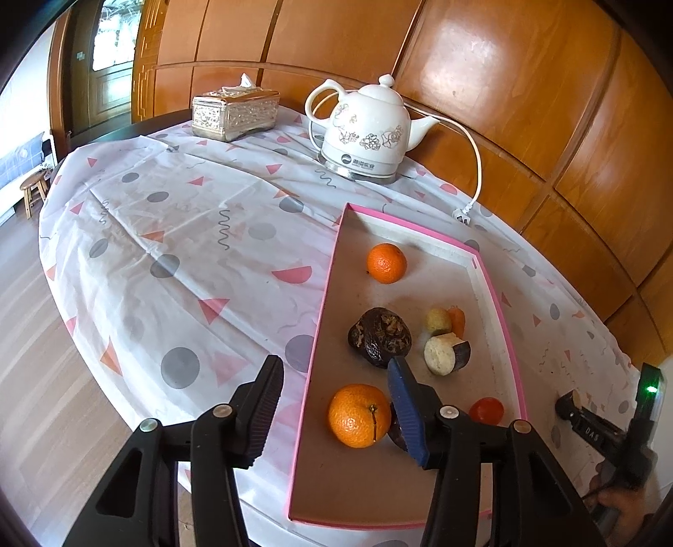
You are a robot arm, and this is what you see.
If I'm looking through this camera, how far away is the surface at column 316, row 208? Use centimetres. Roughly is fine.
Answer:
32
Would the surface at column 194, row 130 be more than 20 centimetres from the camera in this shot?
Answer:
yep
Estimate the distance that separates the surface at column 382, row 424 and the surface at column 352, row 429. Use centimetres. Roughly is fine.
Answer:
2
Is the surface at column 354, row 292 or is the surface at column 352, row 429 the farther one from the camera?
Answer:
surface at column 354, row 292
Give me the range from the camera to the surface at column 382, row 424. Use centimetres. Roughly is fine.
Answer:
13
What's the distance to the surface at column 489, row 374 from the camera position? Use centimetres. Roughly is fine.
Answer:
22
